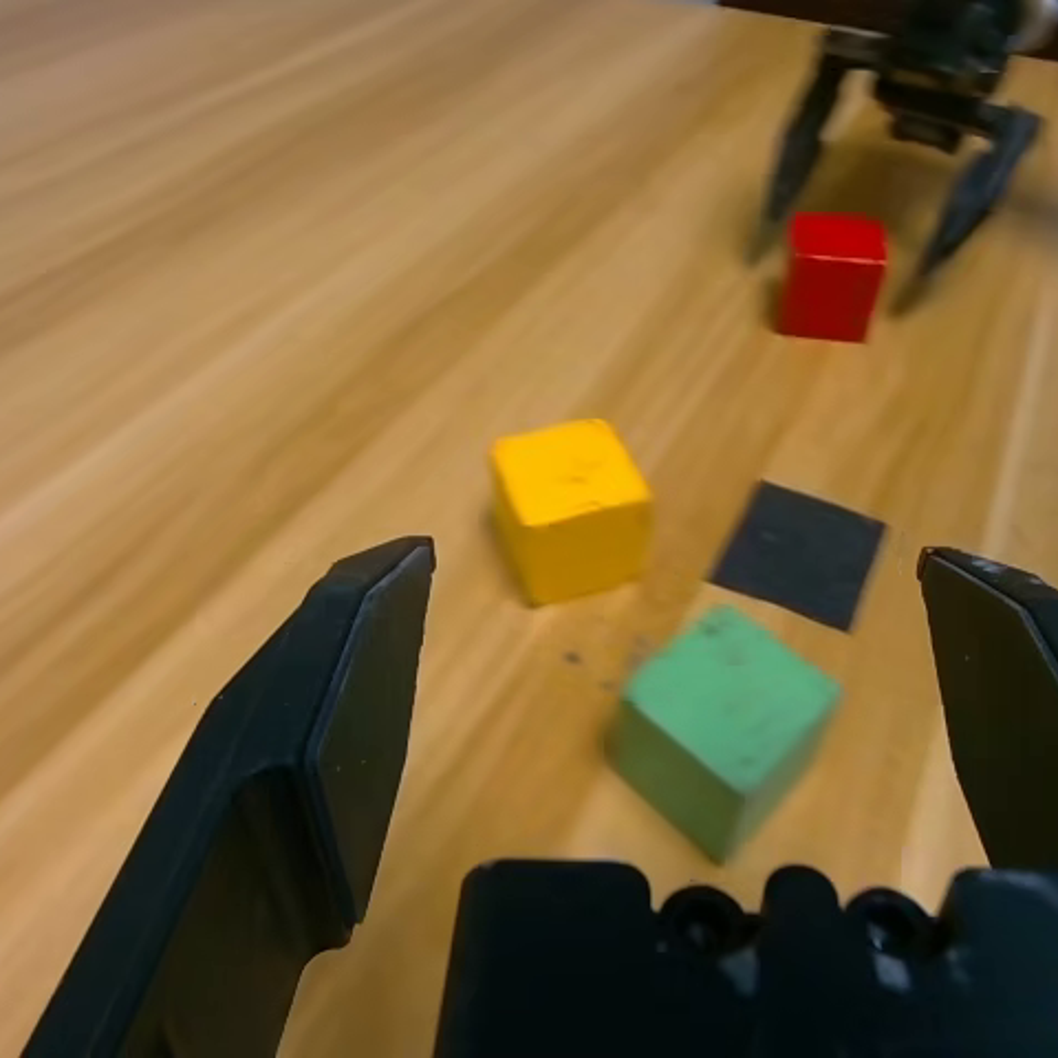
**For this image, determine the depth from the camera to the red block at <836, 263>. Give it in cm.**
About 35.8 cm from the camera.

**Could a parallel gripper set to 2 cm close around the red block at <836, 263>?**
No.

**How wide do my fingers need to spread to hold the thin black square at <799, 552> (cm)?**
About 4.6 cm, judging by the image.

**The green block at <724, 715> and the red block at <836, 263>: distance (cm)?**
About 22.8 cm.

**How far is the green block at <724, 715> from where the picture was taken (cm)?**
The camera is 20.6 cm from the green block at <724, 715>.

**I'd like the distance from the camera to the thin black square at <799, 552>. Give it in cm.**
Roughly 29.6 cm.

